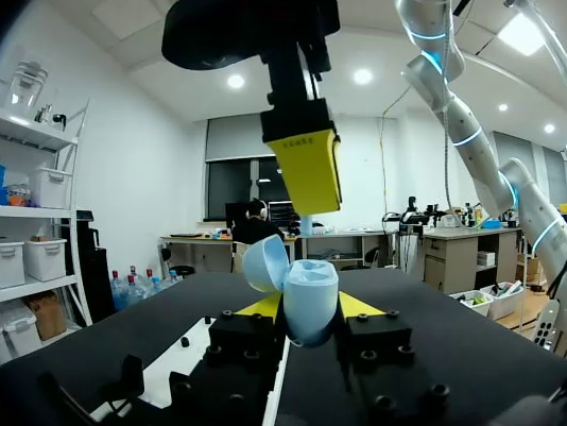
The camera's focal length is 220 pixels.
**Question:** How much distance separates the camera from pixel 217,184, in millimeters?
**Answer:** Looks like 3294 mm.

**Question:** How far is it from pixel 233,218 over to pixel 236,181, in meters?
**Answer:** Estimated: 0.727 m.

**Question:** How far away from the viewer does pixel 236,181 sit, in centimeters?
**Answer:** Depth: 325.8 cm.

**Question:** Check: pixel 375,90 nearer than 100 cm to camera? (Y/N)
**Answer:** N

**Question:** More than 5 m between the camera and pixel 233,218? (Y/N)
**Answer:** N

